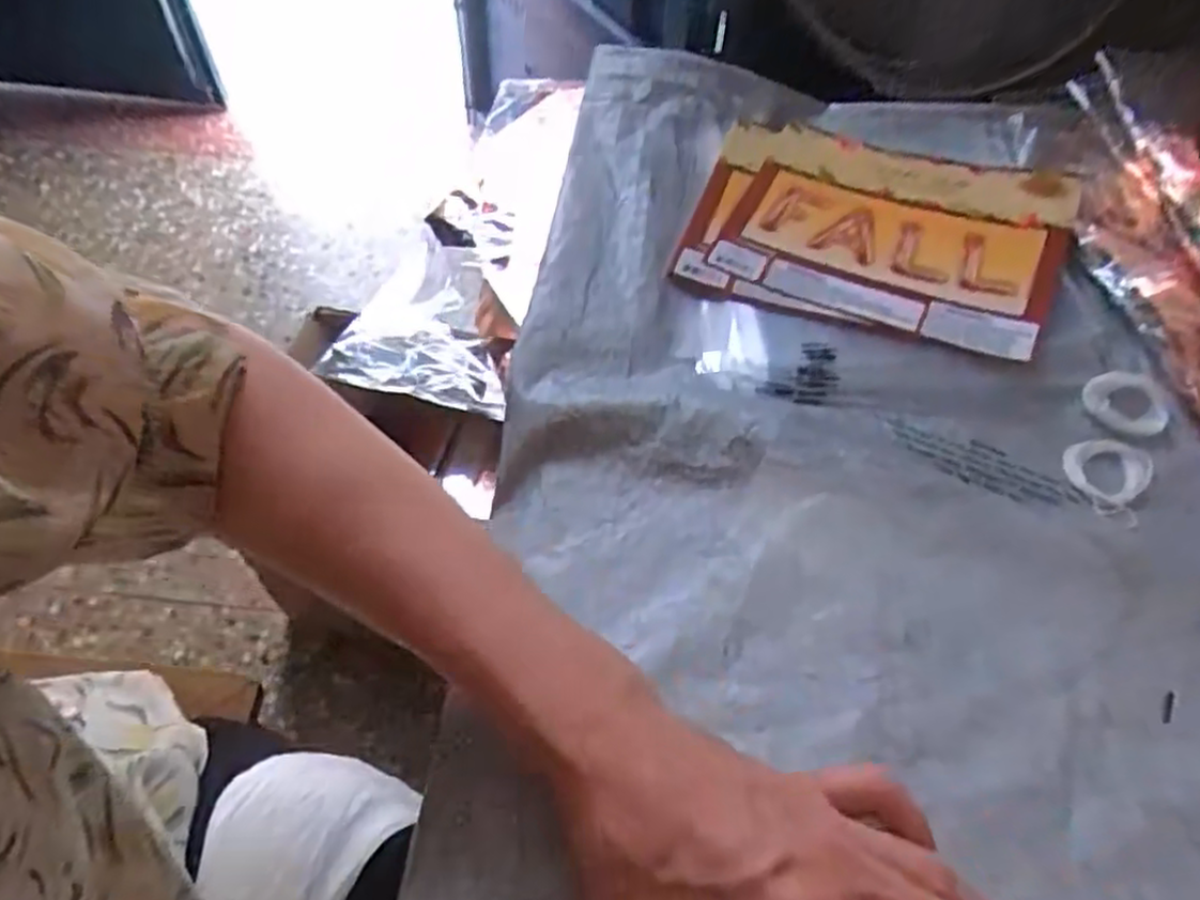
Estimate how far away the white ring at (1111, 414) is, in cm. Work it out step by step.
Edge pixels: (1082, 403), (1165, 403)
Real size ≈ 4.5 cm
Size in pixels = 1165 - 1082 = 83 px
Focal length ≈ 790 px
Depth = focal length * real size / size in pixels = 790 * 4.5 / 83 = 42.8 cm
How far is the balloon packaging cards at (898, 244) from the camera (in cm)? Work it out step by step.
Edge pixels: (702, 194), (1058, 275)
Real size ≈ 23.0 cm
Size in pixels = sqrt((1058 - 702)^2 + (275 - 194)^2) = 365 px
Depth = focal length * real size / size in pixels = 790 * 23.0 / 365 = 49.8 cm
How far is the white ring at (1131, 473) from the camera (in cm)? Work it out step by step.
Edge pixels: (1063, 469), (1153, 469)
Real size ≈ 4.5 cm
Size in pixels = 1153 - 1063 = 90 px
Depth = focal length * real size / size in pixels = 790 * 4.5 / 90 = 39.5 cm
